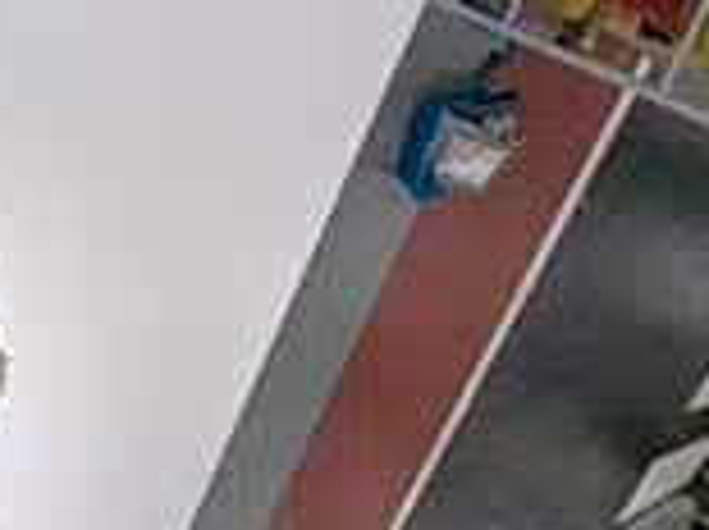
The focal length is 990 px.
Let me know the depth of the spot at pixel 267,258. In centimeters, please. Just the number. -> 63.9
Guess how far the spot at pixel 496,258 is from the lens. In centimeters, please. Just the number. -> 304.8
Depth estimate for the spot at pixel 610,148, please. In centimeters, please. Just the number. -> 330.9
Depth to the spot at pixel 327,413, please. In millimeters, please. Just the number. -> 2753
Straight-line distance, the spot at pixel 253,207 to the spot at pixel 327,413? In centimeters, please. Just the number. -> 219.5
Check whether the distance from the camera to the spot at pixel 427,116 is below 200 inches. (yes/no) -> yes
